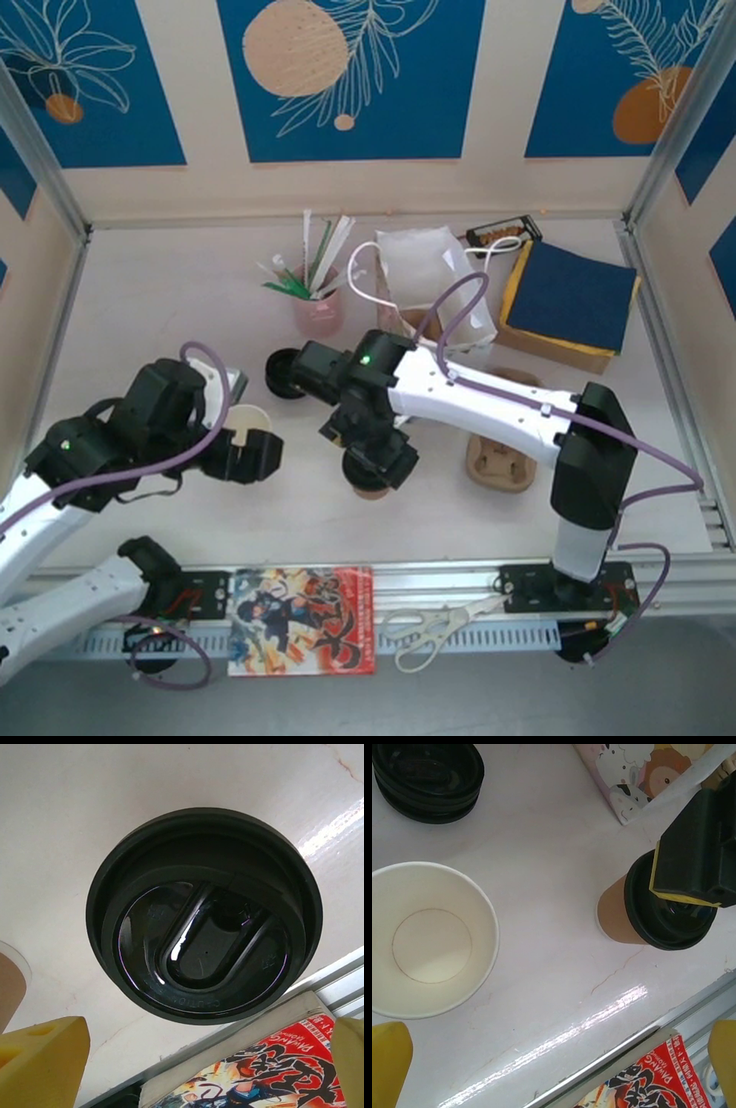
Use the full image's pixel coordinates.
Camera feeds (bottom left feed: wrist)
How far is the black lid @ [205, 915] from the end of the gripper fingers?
3.7 cm.
